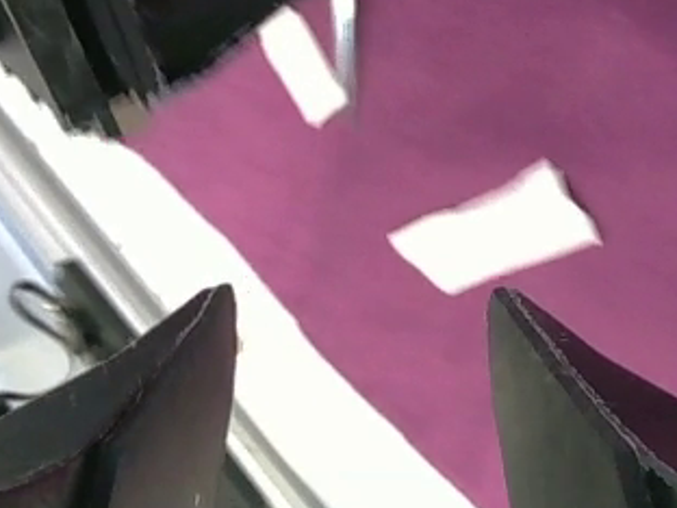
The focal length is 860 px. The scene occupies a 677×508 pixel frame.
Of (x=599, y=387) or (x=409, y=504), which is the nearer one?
(x=599, y=387)

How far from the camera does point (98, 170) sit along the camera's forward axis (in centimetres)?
45.1

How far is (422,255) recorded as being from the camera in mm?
268

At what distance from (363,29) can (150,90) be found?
8.4 centimetres

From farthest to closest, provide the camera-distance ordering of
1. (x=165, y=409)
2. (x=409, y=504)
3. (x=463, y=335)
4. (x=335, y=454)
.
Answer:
(x=335, y=454) > (x=409, y=504) > (x=463, y=335) > (x=165, y=409)

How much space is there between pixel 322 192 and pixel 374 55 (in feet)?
0.21

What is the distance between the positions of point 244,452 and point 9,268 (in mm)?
278

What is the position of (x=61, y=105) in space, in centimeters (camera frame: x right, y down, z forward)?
(-5.6, -3.0, 17.3)

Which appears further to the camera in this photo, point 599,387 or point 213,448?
point 213,448

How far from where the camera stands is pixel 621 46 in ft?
0.62

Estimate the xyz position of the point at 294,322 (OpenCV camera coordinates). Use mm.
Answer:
(-18, 27, 348)

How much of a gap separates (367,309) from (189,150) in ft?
0.36

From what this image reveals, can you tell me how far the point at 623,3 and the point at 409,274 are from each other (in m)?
0.12

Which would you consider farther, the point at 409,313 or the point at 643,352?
the point at 409,313

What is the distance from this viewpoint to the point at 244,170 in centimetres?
33.5

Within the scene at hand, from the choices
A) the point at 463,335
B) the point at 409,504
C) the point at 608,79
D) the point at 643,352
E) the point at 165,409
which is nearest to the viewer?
the point at 165,409

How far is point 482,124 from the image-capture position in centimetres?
23.1

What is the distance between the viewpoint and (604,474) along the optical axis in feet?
0.26

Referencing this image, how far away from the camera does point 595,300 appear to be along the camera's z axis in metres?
0.23

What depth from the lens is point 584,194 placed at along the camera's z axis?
0.21 metres

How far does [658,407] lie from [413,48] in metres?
0.17

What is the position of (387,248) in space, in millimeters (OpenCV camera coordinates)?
(16, -2, 284)

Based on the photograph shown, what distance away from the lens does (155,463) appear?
0.10 m
